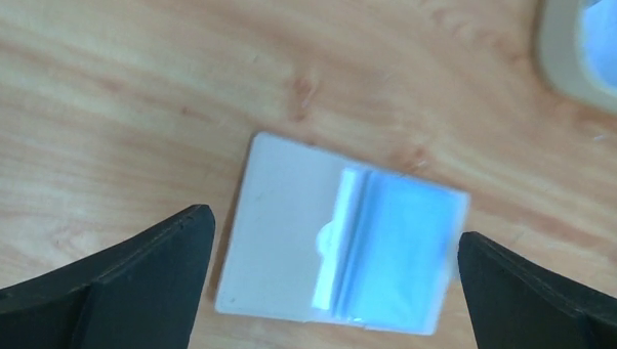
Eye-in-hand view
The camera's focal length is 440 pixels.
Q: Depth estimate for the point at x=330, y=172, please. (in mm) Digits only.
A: 278
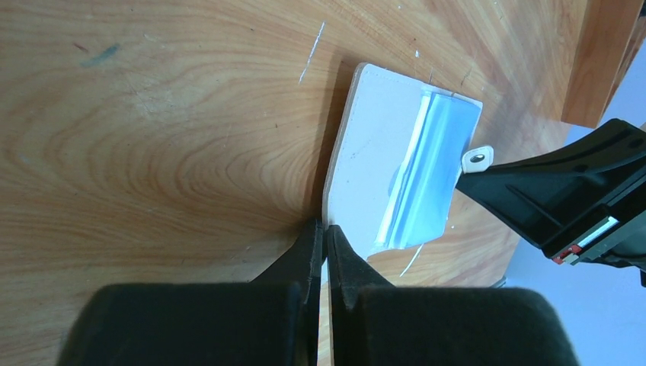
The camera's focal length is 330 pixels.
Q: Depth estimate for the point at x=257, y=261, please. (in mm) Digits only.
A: 134
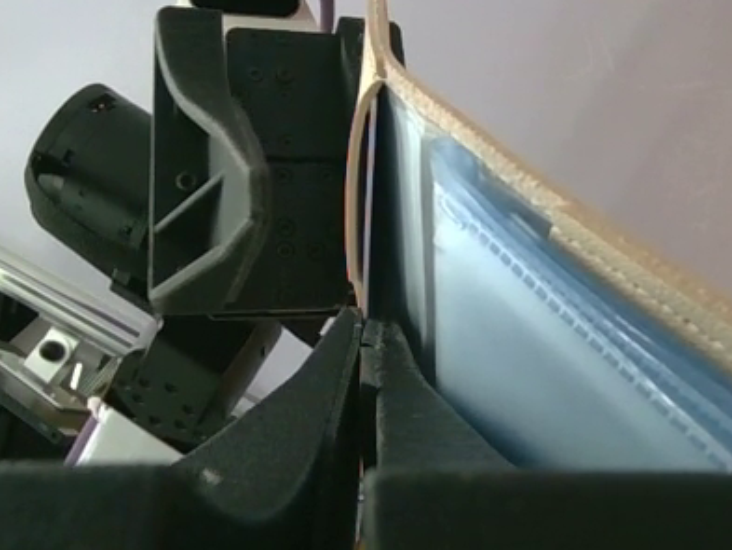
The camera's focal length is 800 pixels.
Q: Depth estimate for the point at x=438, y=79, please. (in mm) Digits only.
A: 628
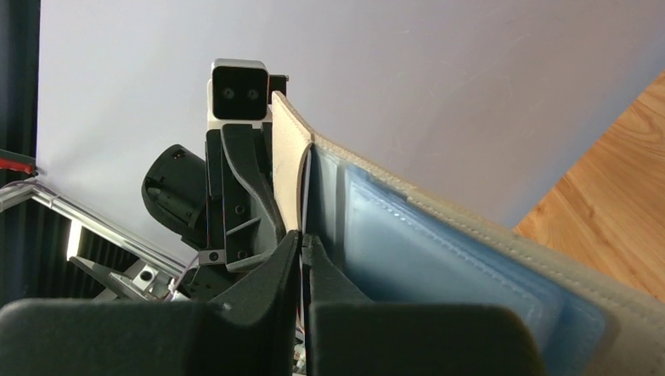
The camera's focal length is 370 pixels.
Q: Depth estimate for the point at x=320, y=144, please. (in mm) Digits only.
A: 136
